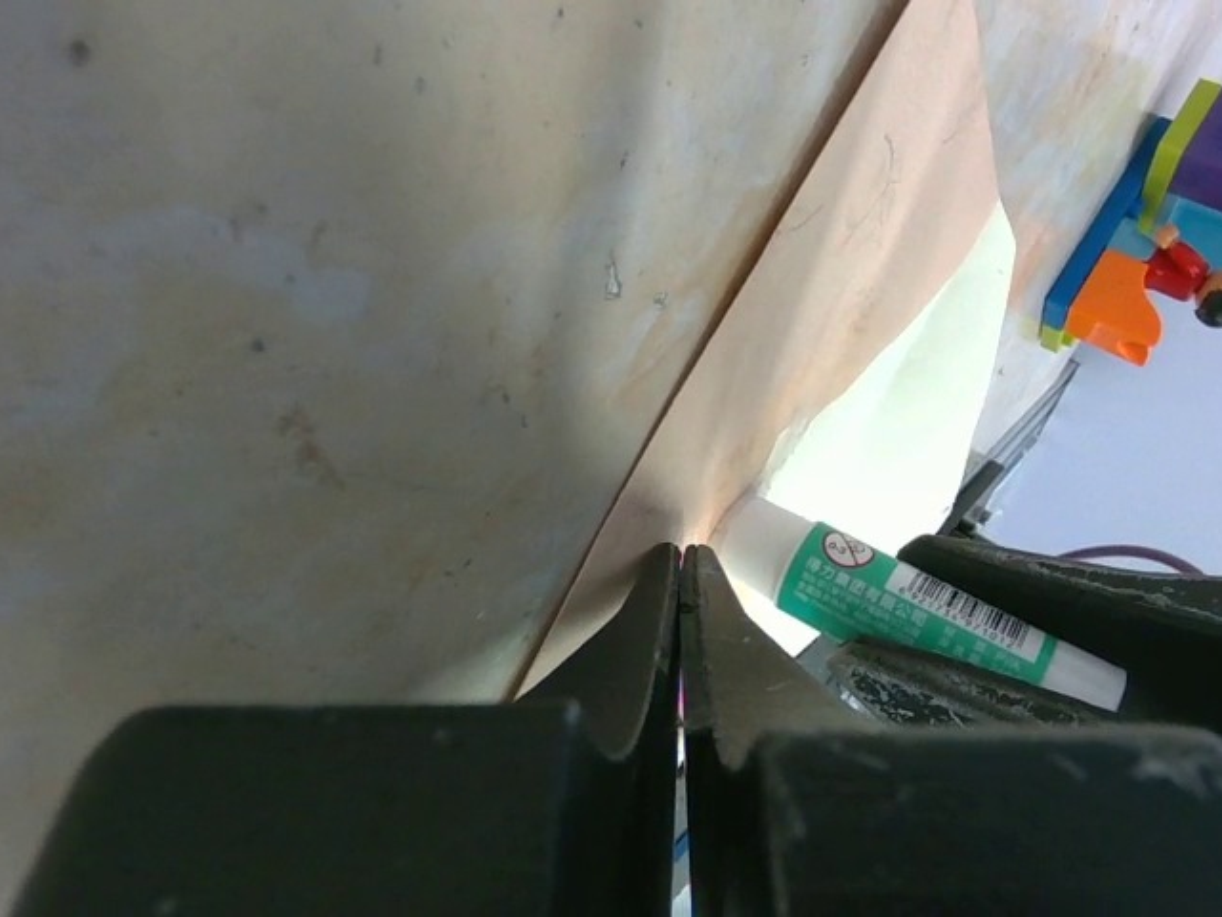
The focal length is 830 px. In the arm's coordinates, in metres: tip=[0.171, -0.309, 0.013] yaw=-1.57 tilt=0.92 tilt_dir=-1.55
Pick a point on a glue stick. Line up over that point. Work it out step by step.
Glue stick: pixel (844, 587)
Where the gripper would land: (665, 555)
Error right in the image ≈ 0.017 m
Error up in the image ≈ -0.004 m
Image right, in the arm's axes = (cos(yaw), sin(yaw)) = (cos(-1.57), sin(-1.57)) = (0.001, -1.000)
Image up, in the arm's axes = (-sin(yaw), cos(yaw)) = (1.000, 0.001)
Move = error right * image right + error up * image up = 0.017 * (0.001, -1.000) + (-0.004) * (1.000, 0.001) = (-0.004, -0.017) m
Goal = tip + move = (0.171, -0.309) + (-0.004, -0.017) = (0.167, -0.326) m
Length of the move = sqrt((-0.004)^2 + (-0.017)^2) = 0.017 m
Lined up before the move (within 0.02 m)? 0.017 < 0.02, so yes
